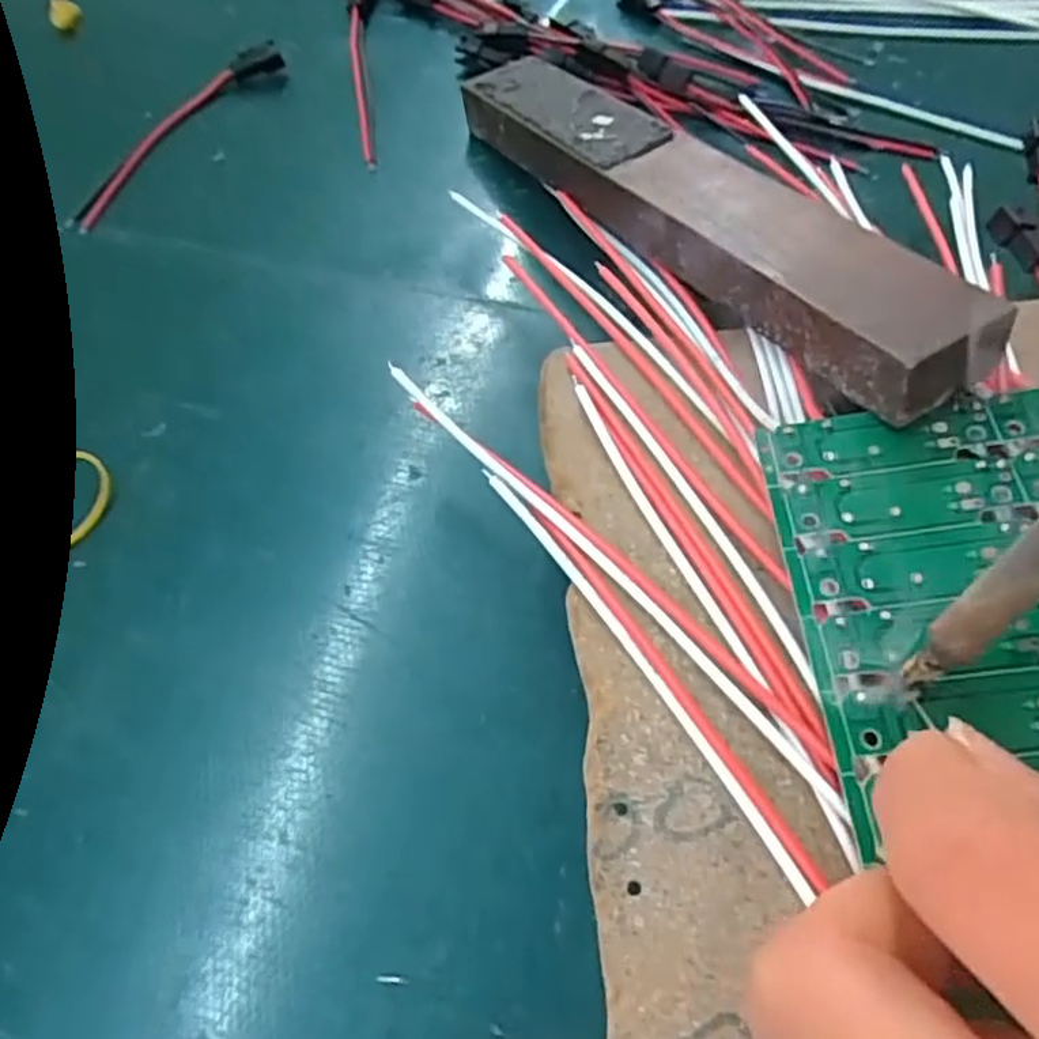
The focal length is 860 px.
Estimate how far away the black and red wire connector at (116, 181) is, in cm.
29.3
